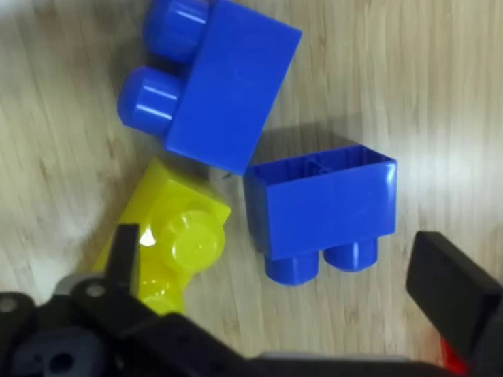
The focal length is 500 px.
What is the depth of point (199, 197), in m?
0.201
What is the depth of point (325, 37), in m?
0.231
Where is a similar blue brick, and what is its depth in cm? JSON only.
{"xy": [320, 194], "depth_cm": 21.9}
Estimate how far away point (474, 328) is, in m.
0.126
